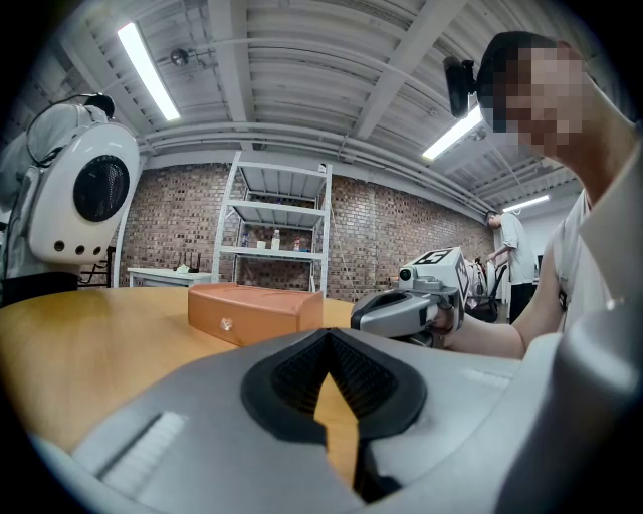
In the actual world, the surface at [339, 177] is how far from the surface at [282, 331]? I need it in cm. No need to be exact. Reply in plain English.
The surface at [282, 331] lies at a distance from the surface at [339, 177] of about 243 cm.
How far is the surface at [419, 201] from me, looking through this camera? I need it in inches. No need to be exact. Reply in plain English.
The estimated depth of the surface at [419, 201] from the camera is 100 in.
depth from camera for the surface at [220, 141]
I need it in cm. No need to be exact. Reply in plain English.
From the lens, the surface at [220, 141] is about 154 cm away.
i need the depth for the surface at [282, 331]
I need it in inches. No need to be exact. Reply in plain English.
From the viewpoint of this photo, the surface at [282, 331] is 7 in away.
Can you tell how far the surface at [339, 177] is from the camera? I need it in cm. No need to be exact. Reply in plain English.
The range from the camera to the surface at [339, 177] is 220 cm.
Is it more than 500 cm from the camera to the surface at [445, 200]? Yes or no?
No
